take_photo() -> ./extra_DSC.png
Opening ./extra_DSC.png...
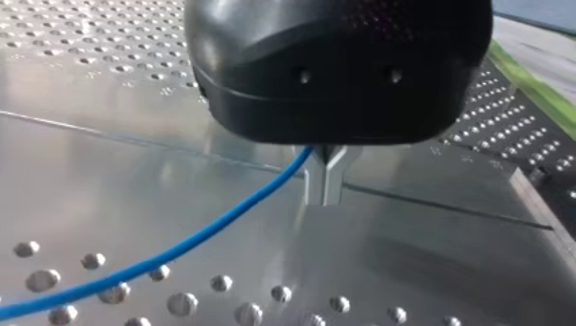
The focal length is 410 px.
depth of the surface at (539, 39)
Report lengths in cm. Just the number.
70.8
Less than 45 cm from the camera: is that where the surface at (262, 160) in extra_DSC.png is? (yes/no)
Yes
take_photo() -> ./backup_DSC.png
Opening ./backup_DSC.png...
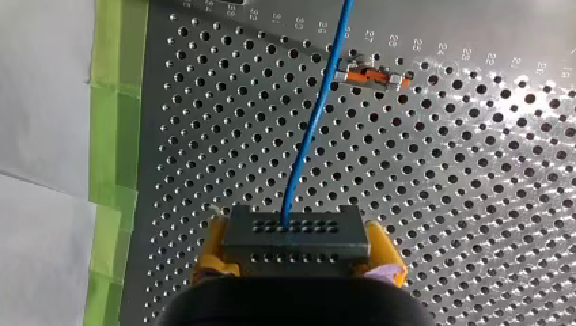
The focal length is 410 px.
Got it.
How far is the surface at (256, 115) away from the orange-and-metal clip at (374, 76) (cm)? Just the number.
19.1
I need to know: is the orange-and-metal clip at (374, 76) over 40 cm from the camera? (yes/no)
No
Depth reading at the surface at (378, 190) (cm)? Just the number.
37.8
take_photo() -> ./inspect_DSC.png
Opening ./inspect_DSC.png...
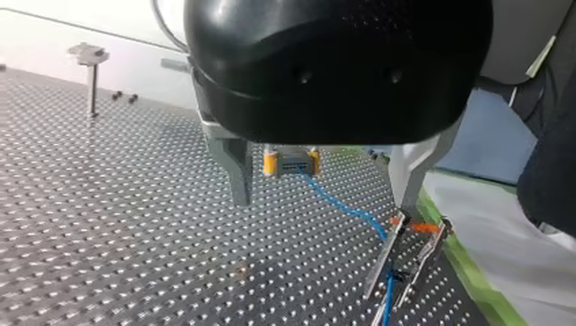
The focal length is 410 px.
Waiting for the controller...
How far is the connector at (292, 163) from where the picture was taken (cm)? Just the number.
46.9
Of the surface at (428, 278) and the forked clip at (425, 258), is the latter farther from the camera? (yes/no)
No
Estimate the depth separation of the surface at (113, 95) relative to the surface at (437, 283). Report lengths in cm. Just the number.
29.8
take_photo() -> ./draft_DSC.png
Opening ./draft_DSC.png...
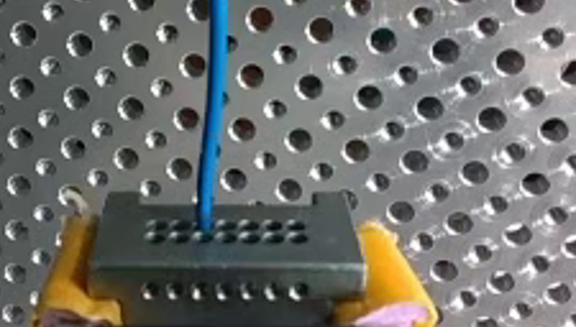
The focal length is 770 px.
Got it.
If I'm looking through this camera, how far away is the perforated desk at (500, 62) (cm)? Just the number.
25.6
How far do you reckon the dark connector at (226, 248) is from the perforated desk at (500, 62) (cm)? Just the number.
16.5
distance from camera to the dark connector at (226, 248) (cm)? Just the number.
11.8
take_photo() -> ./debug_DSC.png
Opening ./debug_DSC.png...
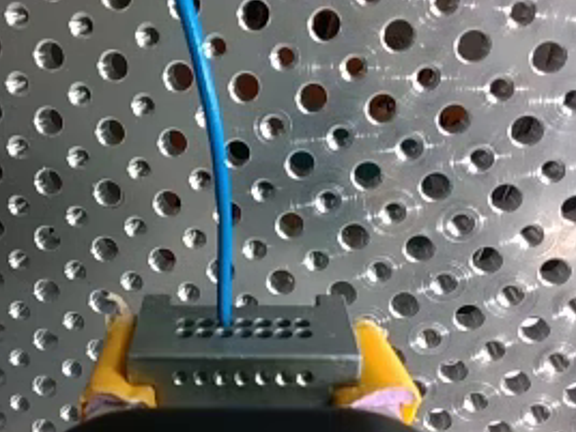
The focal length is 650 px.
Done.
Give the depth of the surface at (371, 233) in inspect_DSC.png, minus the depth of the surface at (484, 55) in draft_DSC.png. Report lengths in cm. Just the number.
31.0
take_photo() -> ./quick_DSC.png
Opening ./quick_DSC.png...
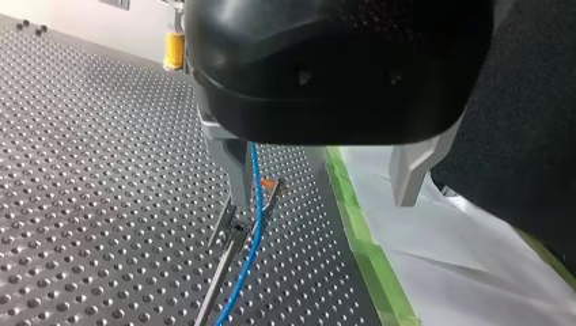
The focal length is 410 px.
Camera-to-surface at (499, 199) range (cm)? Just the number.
83.1
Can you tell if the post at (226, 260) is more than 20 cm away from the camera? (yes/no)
Yes
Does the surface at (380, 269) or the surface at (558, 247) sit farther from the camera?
surface at (558, 247)
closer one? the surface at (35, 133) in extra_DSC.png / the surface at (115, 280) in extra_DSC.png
surface at (115, 280) in extra_DSC.png
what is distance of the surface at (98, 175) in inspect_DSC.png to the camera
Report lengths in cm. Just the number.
51.4
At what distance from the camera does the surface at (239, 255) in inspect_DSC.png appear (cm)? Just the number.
44.1
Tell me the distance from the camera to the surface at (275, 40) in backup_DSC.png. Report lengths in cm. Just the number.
35.4
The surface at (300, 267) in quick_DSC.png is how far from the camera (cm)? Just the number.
45.7
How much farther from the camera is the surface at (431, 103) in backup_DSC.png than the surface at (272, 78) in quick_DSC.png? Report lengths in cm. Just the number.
27.1
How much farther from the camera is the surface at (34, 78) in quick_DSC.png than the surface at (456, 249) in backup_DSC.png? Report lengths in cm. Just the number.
20.8
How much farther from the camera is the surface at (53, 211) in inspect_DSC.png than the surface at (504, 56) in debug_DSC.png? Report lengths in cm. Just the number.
24.3
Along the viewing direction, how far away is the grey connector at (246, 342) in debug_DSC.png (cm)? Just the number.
11.4
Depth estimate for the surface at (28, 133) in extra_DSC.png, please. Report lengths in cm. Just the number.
17.2
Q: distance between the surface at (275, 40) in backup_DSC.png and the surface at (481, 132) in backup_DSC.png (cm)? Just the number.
19.4
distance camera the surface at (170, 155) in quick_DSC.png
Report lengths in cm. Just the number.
55.2
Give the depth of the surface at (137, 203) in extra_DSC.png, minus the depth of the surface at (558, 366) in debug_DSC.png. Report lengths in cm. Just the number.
-6.0
